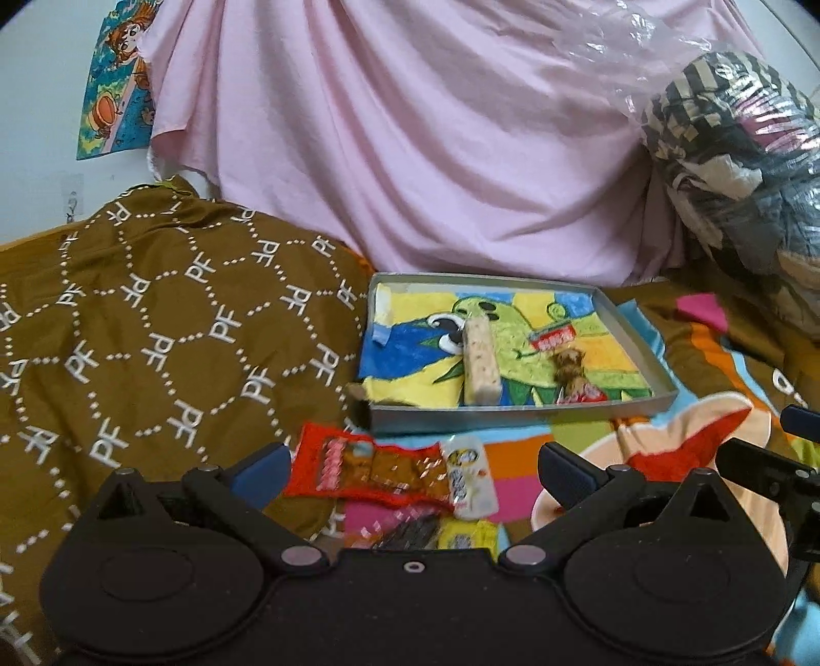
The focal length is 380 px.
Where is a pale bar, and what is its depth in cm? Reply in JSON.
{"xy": [480, 361], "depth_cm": 37.9}
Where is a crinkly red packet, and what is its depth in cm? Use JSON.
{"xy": [358, 469], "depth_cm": 30.0}
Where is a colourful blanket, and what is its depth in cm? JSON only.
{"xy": [518, 461], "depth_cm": 33.7}
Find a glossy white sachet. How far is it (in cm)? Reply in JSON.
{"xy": [469, 479], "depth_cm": 30.7}
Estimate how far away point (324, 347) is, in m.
0.352
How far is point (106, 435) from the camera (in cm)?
21.1
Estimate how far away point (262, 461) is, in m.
0.113
